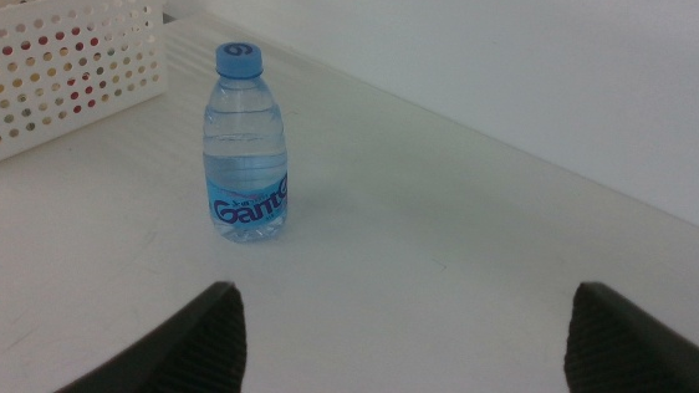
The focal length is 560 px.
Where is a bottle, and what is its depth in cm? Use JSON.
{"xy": [245, 149], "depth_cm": 41.5}
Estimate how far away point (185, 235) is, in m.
0.479
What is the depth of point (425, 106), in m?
0.696
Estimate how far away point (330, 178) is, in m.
0.561
